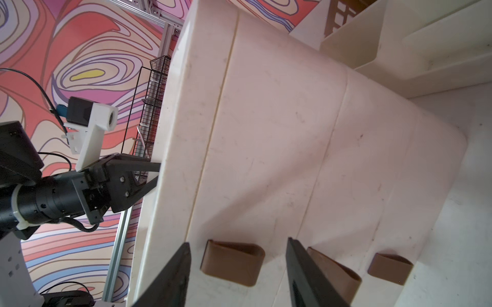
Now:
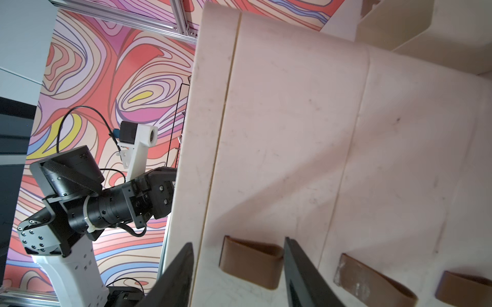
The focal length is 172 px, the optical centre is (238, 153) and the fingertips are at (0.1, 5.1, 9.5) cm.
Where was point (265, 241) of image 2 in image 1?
[246, 242]
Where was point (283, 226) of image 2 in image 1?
[263, 227]
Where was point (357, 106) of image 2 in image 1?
[333, 122]
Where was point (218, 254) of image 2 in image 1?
[200, 258]
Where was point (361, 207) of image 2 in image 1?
[324, 205]
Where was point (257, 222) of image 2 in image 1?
[239, 225]
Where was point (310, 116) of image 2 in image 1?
[294, 127]
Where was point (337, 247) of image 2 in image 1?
[305, 239]
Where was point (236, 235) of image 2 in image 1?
[219, 238]
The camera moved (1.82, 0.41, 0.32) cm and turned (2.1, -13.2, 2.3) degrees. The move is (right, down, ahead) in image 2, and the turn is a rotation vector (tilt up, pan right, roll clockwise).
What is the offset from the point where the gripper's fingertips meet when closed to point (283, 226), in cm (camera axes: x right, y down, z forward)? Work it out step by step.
In image 1: (263, 227)
Lens distortion: small
Without the rotation = (263, 227) rotated by (-2.1, 13.2, -2.3) degrees = (310, 238)
Disparity in x = 310 - 283 = 27 px
Pixels from centre = 310 - 238 = 72 px
Depth = (focal length * move right - pixels from centre * move ahead) / disparity = (172 * 1.82 - 72 * 0.32) / 27 = (313.04 - 23.04) / 27 = 290 / 27 = 10.7 cm
Right of the camera: about 2.8 cm
Down from the camera: about 4.2 cm
From the fingertips = (right, down, depth) - fingertips = (2.8, 4.2, 10.7) - (0.1, 5.1, 9.5) = (2.7, -0.9, 1.2) cm
If I closed now, would that point be between the fingertips? maybe
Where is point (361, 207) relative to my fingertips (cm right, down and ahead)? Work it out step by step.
In image 1: (324, 205)
Lens distortion: small
Without the rotation = (324, 205) rotated by (-2.1, 13.2, -2.3) degrees = (385, 216)
Disparity in x = 385 - 361 = 24 px
Pixels from centre = 385 - 238 = 147 px
Depth = (focal length * move right - pixels from centre * move ahead) / disparity = (172 * 1.82 - 147 * 0.32) / 24 = (313.04 - 47.04) / 24 = 266 / 24 = 11.1 cm
Right of the camera: about 8.0 cm
Down from the camera: about 3.2 cm
From the fingertips = (right, down, depth) - fingertips = (8.0, 3.2, 11.1) - (0.1, 5.1, 9.5) = (7.9, -1.9, 1.6) cm
If I closed now, would that point be between the fingertips? no
